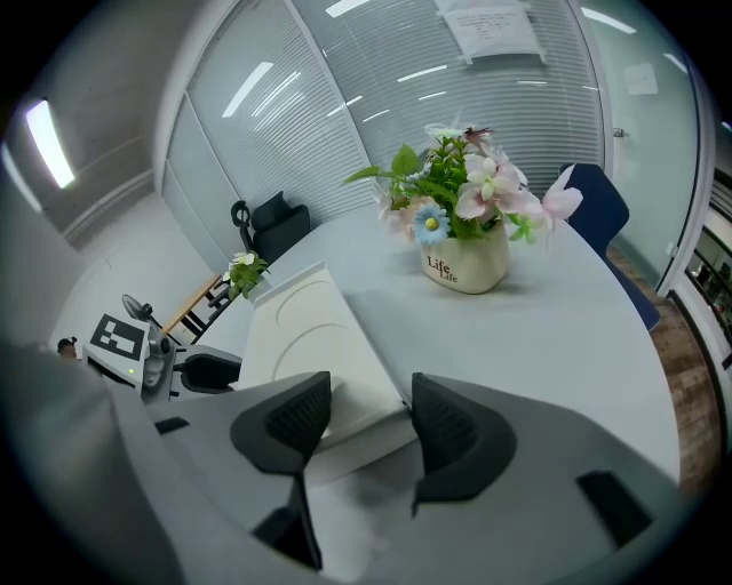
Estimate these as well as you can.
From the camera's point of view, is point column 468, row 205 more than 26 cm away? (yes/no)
no
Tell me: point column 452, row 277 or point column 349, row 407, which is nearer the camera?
point column 349, row 407
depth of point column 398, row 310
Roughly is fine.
roughly 24 cm
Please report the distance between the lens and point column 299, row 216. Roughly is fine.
roughly 92 cm
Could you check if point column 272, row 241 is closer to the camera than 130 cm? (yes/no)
yes
